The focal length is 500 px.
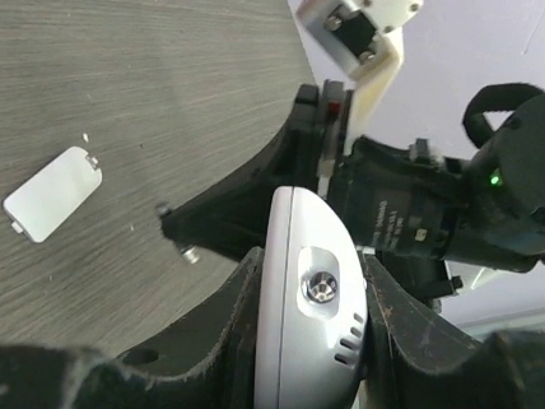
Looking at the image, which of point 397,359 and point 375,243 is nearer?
point 397,359

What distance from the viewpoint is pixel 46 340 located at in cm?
25.4

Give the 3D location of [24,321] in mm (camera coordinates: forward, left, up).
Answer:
(247, 116, -55)

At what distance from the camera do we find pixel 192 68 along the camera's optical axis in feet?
1.47

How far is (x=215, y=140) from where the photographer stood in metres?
0.45

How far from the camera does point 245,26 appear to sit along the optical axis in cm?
57.7

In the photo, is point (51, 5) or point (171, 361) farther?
point (51, 5)

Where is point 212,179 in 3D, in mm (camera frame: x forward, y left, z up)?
(428, 50, 22)

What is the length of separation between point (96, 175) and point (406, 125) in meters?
0.58

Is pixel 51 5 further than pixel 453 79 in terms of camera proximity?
No

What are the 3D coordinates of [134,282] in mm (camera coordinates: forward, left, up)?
(317, 84, -48)

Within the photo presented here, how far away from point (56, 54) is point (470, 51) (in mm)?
599

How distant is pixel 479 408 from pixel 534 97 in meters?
0.19

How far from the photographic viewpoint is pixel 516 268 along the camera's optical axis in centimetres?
24.9

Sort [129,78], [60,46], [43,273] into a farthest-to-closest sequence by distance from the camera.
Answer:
1. [129,78]
2. [60,46]
3. [43,273]

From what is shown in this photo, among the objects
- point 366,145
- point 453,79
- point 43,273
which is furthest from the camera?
point 453,79

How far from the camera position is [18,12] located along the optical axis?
293mm

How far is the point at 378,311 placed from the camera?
0.09 metres

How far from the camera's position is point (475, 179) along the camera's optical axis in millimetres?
207

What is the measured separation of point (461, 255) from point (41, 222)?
21.6cm

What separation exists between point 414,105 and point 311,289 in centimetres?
73.4

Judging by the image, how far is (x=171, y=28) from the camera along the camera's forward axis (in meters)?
0.43

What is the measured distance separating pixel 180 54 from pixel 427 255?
285 mm
